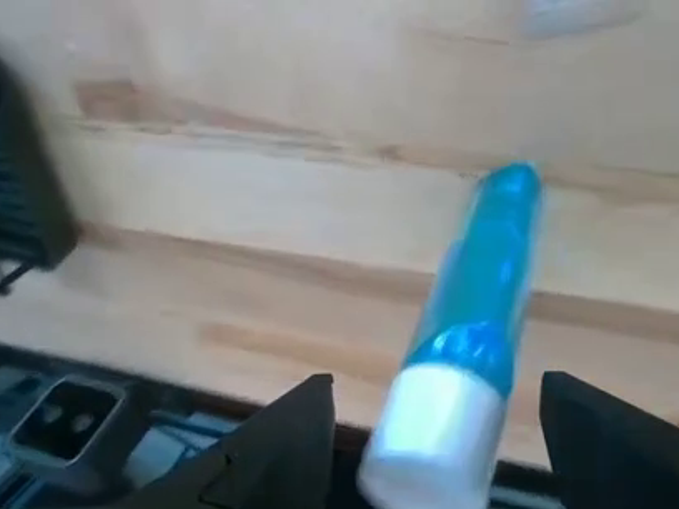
Q1. what depth is the white cap at
Answer in centimetres. Format: JSON
A1. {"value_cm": 8.2}

Q2. Estimate how far the white cap sits to the left or right of the gripper tips. Answer in centimetres. Format: JSON Use signs: + is right.
A2. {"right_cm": -0.6}

